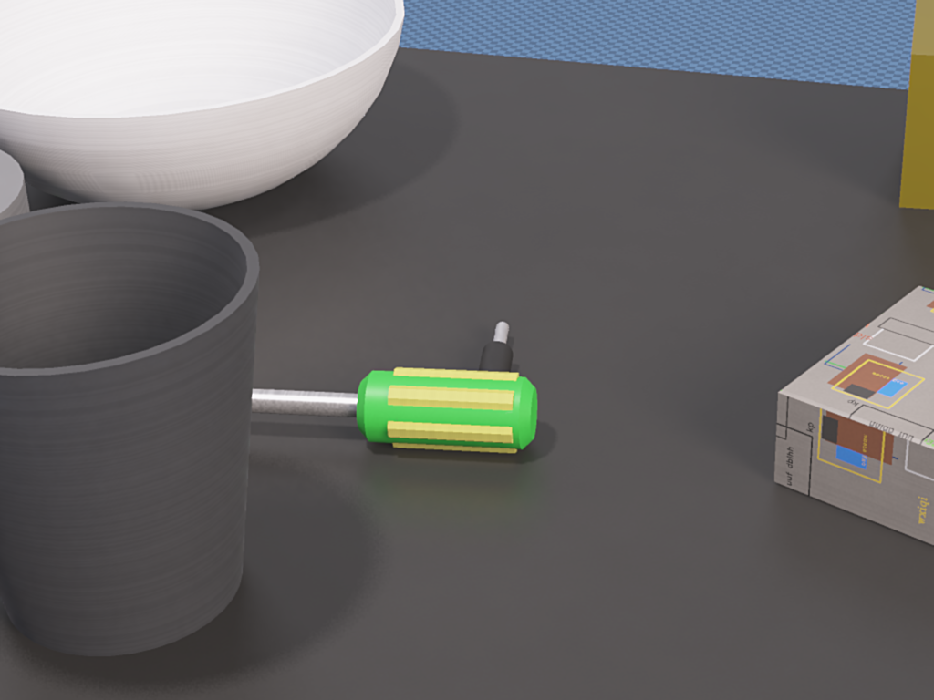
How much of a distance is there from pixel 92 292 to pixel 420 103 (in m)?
0.31

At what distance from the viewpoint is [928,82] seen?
0.66 meters

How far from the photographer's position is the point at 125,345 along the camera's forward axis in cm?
51.0

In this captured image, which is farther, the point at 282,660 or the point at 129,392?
the point at 282,660

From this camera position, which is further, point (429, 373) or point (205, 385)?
point (429, 373)

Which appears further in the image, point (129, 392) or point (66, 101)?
point (66, 101)

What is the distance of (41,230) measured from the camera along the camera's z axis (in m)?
0.49

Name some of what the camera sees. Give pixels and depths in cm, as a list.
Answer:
- bowl (181,74): 78.4 cm

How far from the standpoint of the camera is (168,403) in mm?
437

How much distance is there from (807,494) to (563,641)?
93 mm

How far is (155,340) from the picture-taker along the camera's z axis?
0.51 meters

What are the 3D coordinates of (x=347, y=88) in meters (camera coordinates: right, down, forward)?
(-0.042, -0.093, 0.666)

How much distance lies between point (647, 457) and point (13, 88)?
0.34 m

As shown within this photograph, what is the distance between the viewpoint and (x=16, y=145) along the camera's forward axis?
65.1 cm

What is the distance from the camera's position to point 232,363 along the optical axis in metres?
0.45

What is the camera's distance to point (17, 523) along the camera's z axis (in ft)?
1.49

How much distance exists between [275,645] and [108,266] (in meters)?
0.11

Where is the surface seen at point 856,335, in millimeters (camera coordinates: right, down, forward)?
(112, -4, 540)
